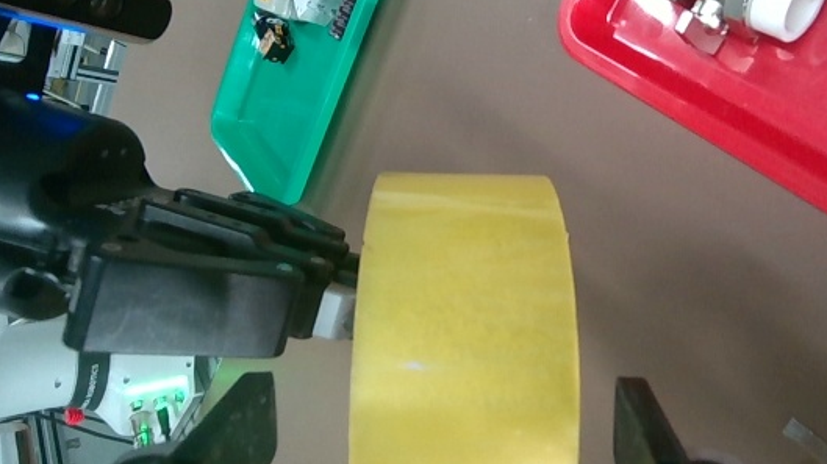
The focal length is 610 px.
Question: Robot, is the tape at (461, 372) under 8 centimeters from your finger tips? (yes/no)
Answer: yes

